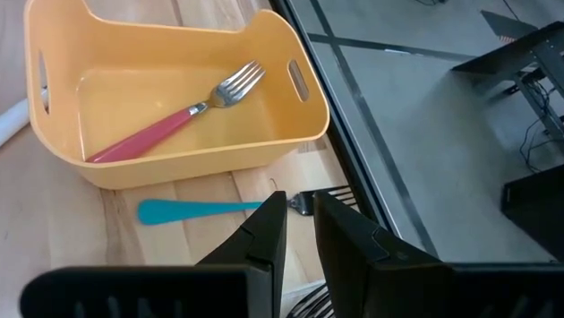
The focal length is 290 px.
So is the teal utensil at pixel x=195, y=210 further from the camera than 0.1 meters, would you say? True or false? true
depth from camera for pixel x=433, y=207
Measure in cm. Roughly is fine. 163 centimeters.
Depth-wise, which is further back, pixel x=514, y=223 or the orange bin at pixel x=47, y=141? Pixel x=514, y=223, I'd say.
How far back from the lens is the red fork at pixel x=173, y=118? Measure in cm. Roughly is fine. I'd say 26 centimeters.
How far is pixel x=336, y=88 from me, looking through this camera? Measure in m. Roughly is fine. 1.72 meters from the camera.
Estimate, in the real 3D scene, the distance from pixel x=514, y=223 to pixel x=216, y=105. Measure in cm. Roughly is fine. Roughly 226 centimeters.
